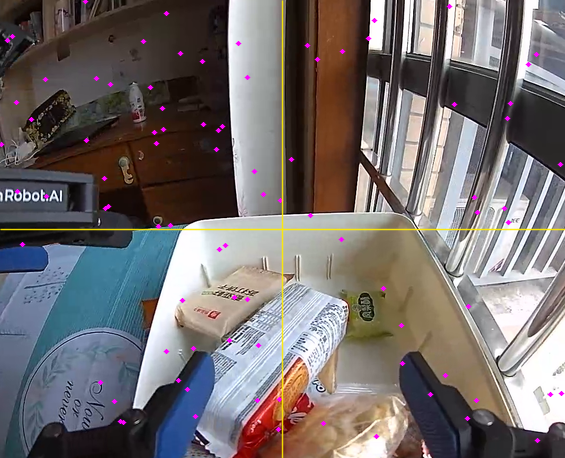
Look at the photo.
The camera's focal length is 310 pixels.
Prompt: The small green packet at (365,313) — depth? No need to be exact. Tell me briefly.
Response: Roughly 294 millimeters.

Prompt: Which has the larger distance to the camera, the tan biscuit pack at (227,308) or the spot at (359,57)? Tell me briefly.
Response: The spot at (359,57).

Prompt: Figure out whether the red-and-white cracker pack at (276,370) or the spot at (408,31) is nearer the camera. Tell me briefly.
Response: Going with the red-and-white cracker pack at (276,370).

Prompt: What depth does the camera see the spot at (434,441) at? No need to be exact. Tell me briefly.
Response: It's 64 millimeters away.

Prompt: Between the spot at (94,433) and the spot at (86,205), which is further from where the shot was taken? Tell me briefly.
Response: The spot at (86,205) is the farther one.

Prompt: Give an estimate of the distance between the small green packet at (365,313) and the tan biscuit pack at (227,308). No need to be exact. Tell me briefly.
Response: ~141 millimeters

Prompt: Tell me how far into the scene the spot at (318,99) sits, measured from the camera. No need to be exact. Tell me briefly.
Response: Estimated at 523 millimeters.

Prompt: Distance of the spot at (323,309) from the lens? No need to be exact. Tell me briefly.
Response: Approximately 237 millimeters.

